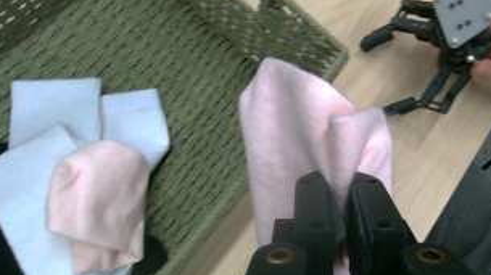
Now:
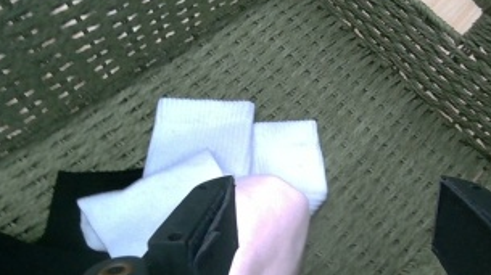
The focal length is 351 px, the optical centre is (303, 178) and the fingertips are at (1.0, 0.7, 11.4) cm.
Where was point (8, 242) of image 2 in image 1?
out of view
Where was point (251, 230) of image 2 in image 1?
[92, 181]
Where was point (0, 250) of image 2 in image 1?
out of view
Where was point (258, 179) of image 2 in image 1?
[99, 143]
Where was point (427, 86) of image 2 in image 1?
[250, 50]
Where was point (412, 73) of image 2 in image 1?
[237, 40]
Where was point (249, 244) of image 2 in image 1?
[90, 191]
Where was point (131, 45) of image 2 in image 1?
out of view
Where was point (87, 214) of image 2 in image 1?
out of view
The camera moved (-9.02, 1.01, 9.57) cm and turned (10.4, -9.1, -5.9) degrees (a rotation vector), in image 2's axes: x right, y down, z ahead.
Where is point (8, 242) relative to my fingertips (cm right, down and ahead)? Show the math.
Match in image 1: out of view, so can't triangulate
Depth by eye ~ 19.4 cm
Right of the camera ~ -16.5 cm
Down from the camera ~ 3.5 cm
Offset = (right, down, depth) - fingertips = (-16.5, 3.5, 19.4) - (1.0, 0.7, 11.4) = (-17.5, 2.8, 8.0) cm
Between the fingers? no
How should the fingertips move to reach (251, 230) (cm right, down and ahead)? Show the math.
Match in image 1: (92, 181)
Lens distortion: small
Without the rotation = (92, 181) rotated by (-10.4, 9.1, 5.9) degrees = (157, 225)
Shift in x = 157 - 251 = -94 px
Pixels from centre = 157 - 303 = -146 px
Depth = (focal length * move right - pixels from centre * move ahead) / shift = (351 * (-9.02) - (-146) * 9.57) / (-94) = (-3166.02 - (-1397.22)) / (-94) = -1768.8 / (-94) = 18.8 cm
Right of the camera = (x - centre x) * depth / focal length = (251 - 303) * 18.8 / 351 = -2.8 cm
Down from the camera = (y - centre y) * depth / focal length = (230 - 178) * 18.8 / 351 = 2.8 cm
Offset = (right, down, depth) - fingertips = (-2.8, 2.8, 18.8) - (1.0, 0.7, 11.4) = (-3.8, 2.1, 7.4) cm
Between the fingers? no
